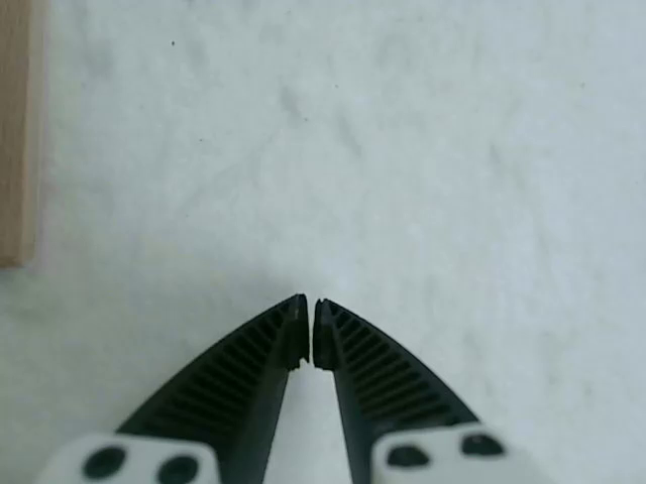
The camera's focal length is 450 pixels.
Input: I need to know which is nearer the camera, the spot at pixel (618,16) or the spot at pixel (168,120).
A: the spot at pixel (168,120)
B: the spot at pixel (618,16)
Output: A
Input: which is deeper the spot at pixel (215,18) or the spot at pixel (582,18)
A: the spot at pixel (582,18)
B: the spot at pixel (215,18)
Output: A
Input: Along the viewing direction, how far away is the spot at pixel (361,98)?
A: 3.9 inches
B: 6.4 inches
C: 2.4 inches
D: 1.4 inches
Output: B
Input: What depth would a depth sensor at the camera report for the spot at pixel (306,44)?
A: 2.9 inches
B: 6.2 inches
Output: B
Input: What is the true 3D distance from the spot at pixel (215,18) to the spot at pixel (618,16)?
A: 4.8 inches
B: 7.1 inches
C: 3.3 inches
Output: B
